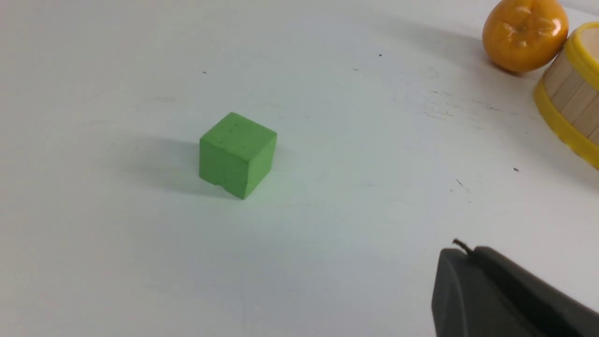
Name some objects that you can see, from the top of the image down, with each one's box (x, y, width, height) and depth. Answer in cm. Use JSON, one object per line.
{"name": "orange pumpkin", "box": [482, 0, 87, 73], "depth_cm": 42.7}
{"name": "yellow round wooden container", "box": [534, 22, 65, 147], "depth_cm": 39.0}
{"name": "green cube", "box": [199, 112, 78, 87], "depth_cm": 24.8}

